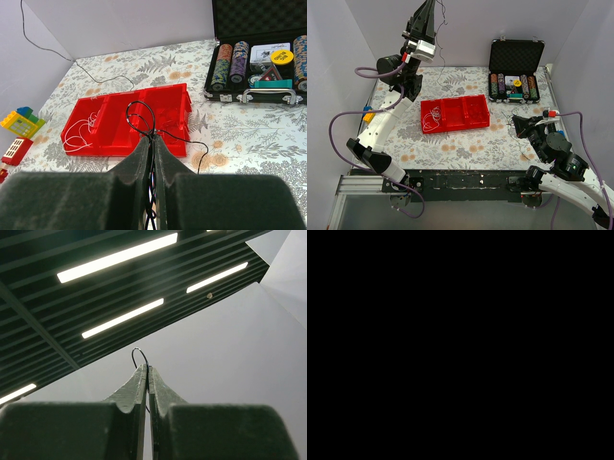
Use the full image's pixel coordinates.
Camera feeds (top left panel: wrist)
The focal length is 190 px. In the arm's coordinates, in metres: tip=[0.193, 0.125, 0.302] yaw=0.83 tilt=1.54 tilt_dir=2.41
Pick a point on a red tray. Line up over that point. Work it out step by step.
Red tray: pixel (184, 93)
Going straight down, the gripper lands at: (208, 213)
Error right in the image ≈ -0.002 m
Error up in the image ≈ 0.253 m
Image right, in the arm's axes = (cos(yaw), sin(yaw)) = (cos(0.83), sin(0.83)) = (0.675, 0.738)
Image up, in the arm's axes = (-sin(yaw), cos(yaw)) = (-0.738, 0.675)
Move = error right · image right + error up · image up = -0.002 · (0.675, 0.738) + 0.253 · (-0.738, 0.675) = (-0.188, 0.169) m
Goal = tip + move = (0.193, 0.125) + (-0.188, 0.169) = (0.005, 0.294) m
Length of the move = √((-0.188)² + 0.169²) = 0.253 m
Already lined up (within 0.02 m)? 0.253 ≥ 0.02, so no
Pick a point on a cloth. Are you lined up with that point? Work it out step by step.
Cloth: pixel (202, 150)
Going straight down, the gripper lands at: (208, 213)
Error right in the image ≈ 0.008 m (measured parallel to the ground, though from here the point appears left of the landing spot)
Error up in the image ≈ 0.136 m
Image right, in the arm's axes = (cos(yaw), sin(yaw)) = (cos(0.83), sin(0.83)) = (0.675, 0.738)
Image up, in the arm's axes = (-sin(yaw), cos(yaw)) = (-0.738, 0.675)
Move = error right · image right + error up · image up = 0.008 · (0.675, 0.738) + 0.136 · (-0.738, 0.675) = (-0.095, 0.098) m
Goal = tip + move = (0.193, 0.125) + (-0.095, 0.098) = (0.098, 0.223) m
Length of the move = √((-0.095)² + 0.098²) = 0.136 m
Lined up (within 0.02 m)? 0.136 ≥ 0.02, so no
